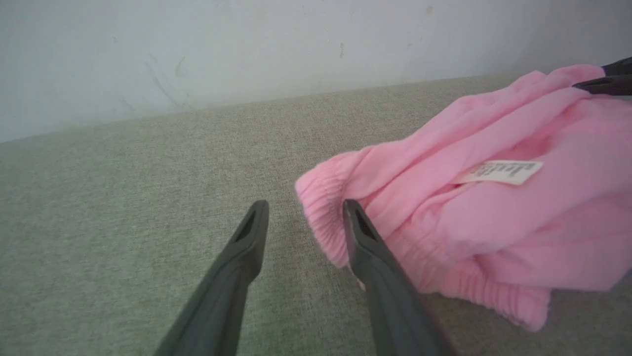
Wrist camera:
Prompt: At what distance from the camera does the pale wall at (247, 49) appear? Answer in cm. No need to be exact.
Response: Around 31 cm.

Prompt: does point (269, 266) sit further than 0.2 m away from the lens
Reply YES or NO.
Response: NO.

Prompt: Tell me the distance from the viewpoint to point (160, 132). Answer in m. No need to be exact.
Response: Around 0.20 m.

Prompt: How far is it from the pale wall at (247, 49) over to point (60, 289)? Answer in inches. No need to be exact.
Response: Around 12 in.

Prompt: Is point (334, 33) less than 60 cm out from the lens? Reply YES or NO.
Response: YES.

